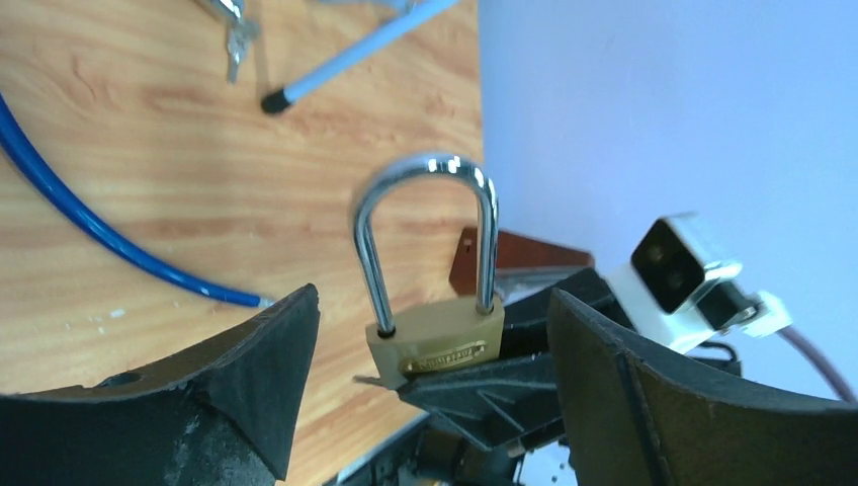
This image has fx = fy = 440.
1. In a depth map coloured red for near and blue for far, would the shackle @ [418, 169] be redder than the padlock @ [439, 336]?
yes
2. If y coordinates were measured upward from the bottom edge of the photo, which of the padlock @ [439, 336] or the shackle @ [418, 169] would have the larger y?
the shackle
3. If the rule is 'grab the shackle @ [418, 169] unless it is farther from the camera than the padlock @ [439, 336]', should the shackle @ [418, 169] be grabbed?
yes
